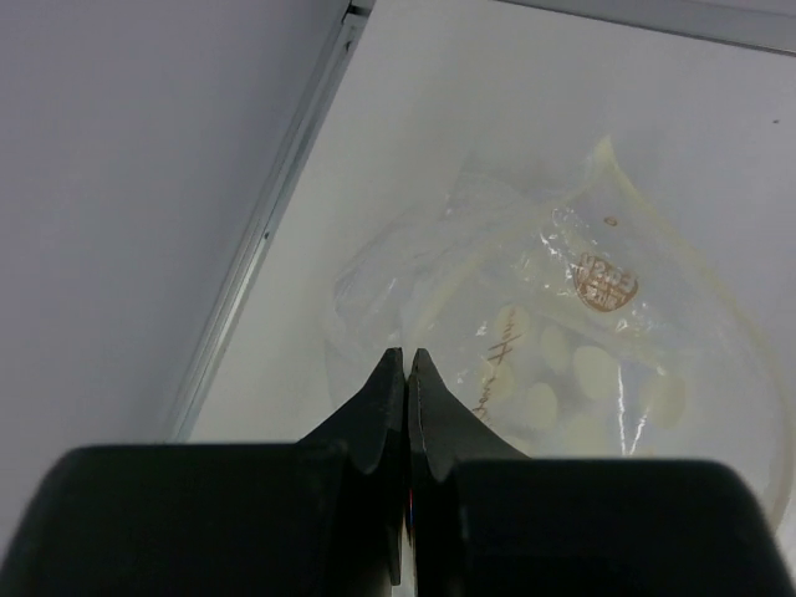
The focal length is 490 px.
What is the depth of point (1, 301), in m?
0.360
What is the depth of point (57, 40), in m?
0.319
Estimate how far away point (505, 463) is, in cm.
3.4
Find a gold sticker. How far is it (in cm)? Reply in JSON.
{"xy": [606, 289], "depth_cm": 31.3}
